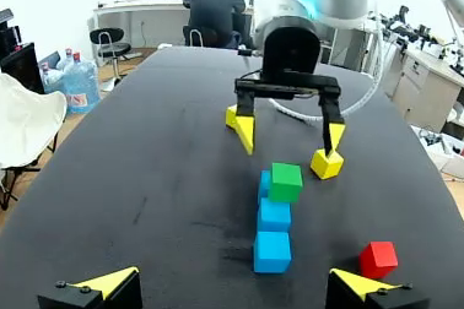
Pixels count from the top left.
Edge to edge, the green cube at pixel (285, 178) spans 31 mm.
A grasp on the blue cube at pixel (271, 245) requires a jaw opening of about 33 mm.
